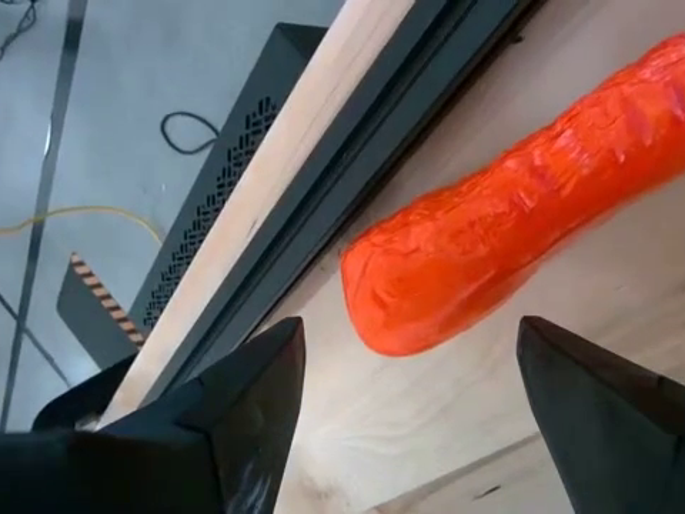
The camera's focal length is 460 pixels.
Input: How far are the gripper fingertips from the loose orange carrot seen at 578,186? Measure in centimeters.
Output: 5.0
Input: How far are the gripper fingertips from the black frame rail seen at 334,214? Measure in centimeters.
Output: 5.5
